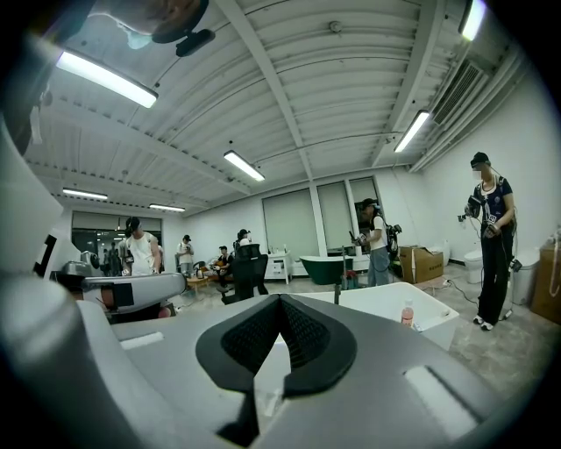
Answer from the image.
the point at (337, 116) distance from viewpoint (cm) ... 157.9
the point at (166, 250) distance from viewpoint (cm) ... 400.7
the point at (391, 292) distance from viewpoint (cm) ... 91.4
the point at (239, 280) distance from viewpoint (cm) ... 135.4
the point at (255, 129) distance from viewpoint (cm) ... 174.7
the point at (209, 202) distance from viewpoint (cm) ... 435.9
